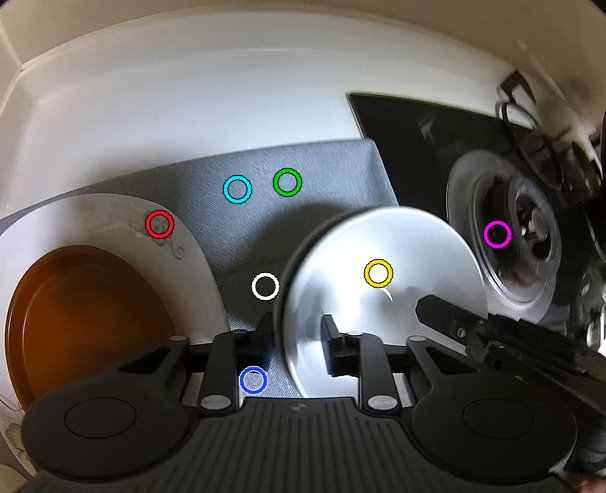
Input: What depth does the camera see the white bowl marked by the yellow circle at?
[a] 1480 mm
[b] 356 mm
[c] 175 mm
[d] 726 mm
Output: c
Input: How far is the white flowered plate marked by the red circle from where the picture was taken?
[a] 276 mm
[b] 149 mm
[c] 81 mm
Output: b
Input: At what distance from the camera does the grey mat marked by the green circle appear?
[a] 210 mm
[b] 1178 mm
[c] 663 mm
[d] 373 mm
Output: a
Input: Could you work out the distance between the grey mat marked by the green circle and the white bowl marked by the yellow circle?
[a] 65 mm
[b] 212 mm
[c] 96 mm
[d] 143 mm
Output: c
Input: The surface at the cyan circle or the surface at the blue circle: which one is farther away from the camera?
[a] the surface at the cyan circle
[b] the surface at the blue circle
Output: a
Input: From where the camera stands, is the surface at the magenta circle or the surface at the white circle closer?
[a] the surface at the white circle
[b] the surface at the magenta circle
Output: a
